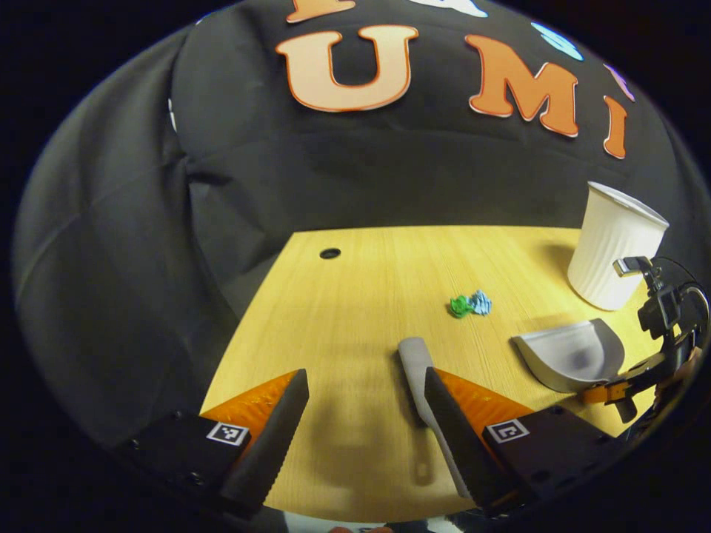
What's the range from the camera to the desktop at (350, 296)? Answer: 44.1 centimeters or so.
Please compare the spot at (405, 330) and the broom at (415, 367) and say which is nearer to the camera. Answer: The broom at (415, 367).
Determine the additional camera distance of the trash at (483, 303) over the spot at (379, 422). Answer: The trash at (483, 303) is 13.9 centimeters farther back.
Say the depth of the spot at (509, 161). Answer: Roughly 45.3 centimeters.
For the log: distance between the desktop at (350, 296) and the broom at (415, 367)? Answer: Somewhere around 22.1 centimeters.
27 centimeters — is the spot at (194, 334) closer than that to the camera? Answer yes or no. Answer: No
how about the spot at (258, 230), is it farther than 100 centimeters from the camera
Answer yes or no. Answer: No
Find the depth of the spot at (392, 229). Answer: The spot at (392, 229) sits about 64.2 centimeters away.
